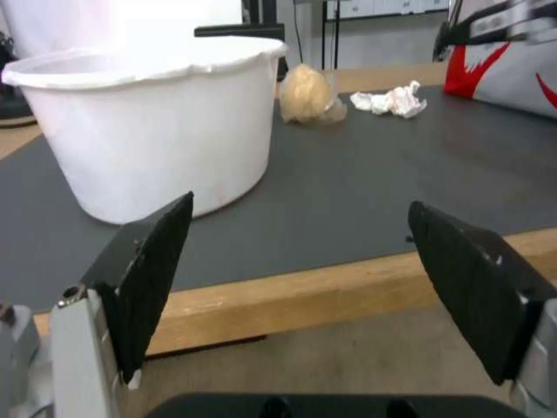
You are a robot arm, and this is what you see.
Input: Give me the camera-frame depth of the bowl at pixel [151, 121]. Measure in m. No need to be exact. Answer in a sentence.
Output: From the lens, the bowl at pixel [151, 121] is about 0.18 metres away.
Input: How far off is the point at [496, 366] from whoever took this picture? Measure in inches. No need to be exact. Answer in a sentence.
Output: Seen from the camera, the point at [496, 366] lies at a depth of 3 inches.
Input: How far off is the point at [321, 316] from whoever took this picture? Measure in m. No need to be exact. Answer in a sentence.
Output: Looking through the camera, the point at [321, 316] is about 0.18 metres away.
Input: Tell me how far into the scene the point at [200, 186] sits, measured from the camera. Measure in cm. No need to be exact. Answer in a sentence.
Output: The distance from the camera to the point at [200, 186] is 22 centimetres.
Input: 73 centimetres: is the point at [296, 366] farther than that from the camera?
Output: Yes.
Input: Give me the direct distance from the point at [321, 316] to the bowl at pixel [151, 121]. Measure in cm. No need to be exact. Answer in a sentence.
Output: The distance from the point at [321, 316] to the bowl at pixel [151, 121] is 14 centimetres.
